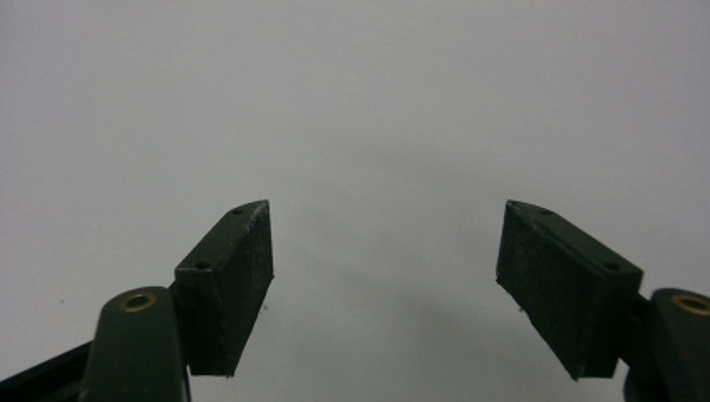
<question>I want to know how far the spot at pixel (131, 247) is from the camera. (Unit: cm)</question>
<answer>13.7 cm.</answer>
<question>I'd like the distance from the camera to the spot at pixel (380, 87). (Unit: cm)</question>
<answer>19.5 cm.</answer>
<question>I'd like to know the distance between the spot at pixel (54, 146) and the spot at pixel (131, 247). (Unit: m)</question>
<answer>0.074 m.</answer>
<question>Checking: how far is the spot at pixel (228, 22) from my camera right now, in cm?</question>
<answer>23.0 cm.</answer>
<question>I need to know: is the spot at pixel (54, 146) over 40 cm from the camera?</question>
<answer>No.</answer>
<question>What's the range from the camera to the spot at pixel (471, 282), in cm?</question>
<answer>13.2 cm.</answer>
